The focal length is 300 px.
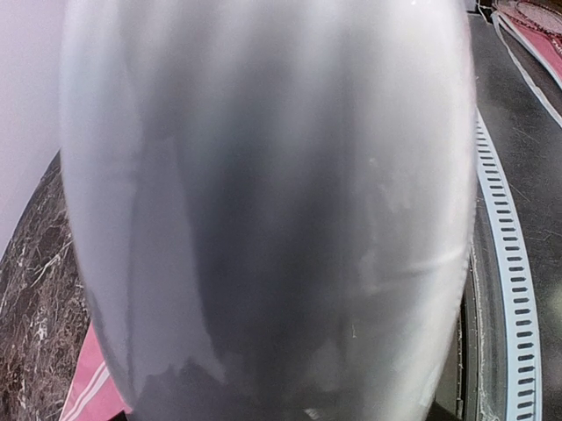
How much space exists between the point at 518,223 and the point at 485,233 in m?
0.05

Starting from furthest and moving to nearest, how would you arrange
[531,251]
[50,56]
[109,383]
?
[50,56] > [109,383] > [531,251]

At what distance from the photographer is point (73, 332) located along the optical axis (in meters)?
0.31

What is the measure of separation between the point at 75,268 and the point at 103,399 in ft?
0.65

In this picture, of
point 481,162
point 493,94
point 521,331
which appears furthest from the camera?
point 493,94

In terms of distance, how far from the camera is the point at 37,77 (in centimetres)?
51.2

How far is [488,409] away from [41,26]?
102.3 centimetres

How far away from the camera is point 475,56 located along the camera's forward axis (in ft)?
1.34

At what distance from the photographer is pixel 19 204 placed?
1.641 feet

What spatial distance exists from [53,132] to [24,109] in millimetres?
101

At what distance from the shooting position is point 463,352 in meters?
0.20

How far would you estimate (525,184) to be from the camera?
0.869ft

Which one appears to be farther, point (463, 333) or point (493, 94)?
point (493, 94)

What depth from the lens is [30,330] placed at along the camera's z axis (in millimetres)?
323

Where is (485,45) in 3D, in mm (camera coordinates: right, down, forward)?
(414, -326, 424)

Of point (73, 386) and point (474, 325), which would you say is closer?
point (474, 325)

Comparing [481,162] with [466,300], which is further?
[481,162]

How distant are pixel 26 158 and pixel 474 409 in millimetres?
849

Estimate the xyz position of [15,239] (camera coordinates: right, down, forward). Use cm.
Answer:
(-51.7, 5.5, 44.7)

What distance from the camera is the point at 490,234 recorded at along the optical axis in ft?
0.82

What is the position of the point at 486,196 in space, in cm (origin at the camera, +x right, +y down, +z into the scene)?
(23.2, -1.7, 27.3)

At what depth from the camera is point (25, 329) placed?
1.066 ft

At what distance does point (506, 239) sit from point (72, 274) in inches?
21.23
